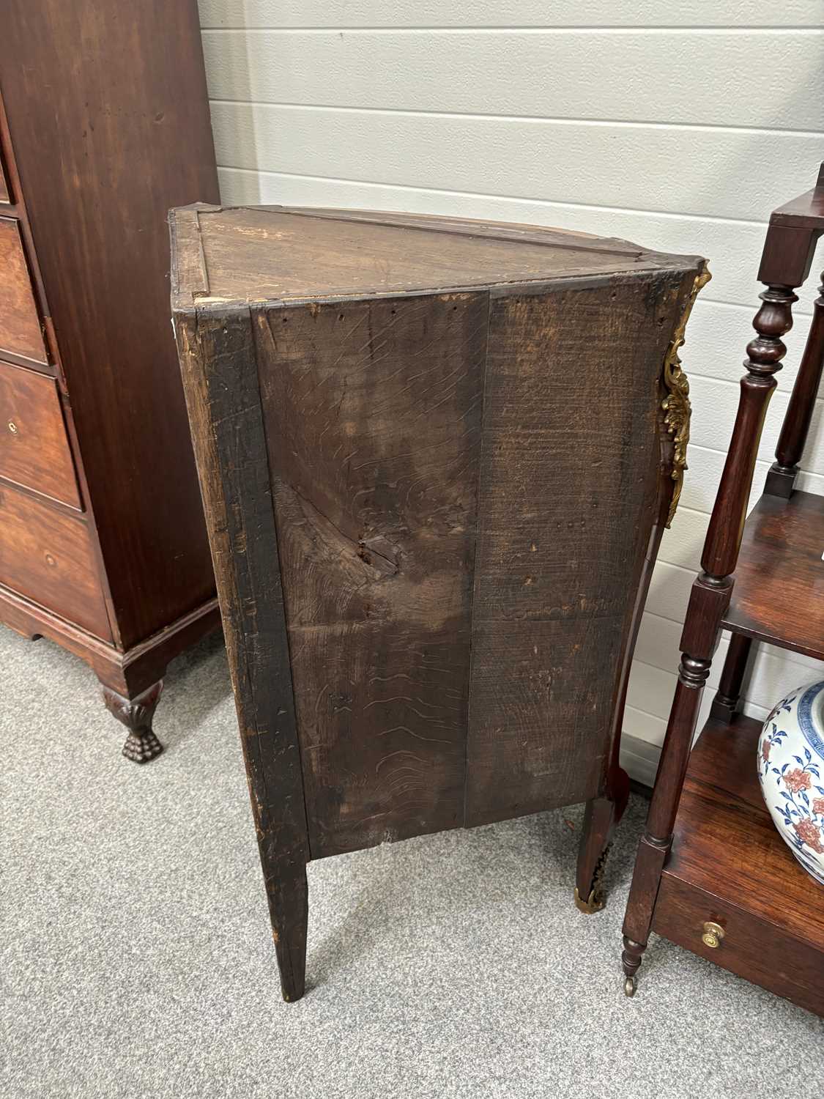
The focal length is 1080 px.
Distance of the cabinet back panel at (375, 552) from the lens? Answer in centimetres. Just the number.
126
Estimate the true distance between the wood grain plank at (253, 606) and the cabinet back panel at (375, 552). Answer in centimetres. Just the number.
16
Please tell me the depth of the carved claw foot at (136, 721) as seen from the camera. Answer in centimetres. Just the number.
204
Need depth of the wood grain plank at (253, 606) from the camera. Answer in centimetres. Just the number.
126
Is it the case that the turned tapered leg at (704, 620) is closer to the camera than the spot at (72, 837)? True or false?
true
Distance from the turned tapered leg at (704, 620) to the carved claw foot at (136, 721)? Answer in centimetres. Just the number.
116
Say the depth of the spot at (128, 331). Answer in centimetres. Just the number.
181
